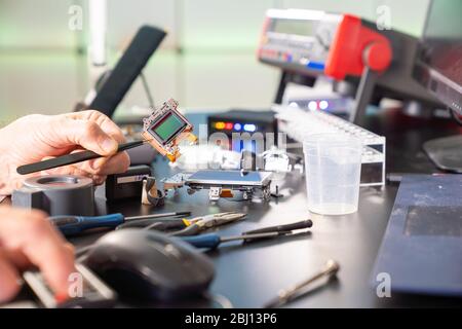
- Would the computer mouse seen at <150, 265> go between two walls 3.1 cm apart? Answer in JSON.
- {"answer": false}
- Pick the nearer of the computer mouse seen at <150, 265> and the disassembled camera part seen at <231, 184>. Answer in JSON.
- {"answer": "computer mouse"}
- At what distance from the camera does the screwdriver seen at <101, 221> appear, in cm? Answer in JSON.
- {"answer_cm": 109.3}
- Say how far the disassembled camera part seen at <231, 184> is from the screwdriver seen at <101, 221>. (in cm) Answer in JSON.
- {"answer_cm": 18.9}
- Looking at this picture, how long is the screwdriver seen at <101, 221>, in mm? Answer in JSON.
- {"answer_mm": 139}
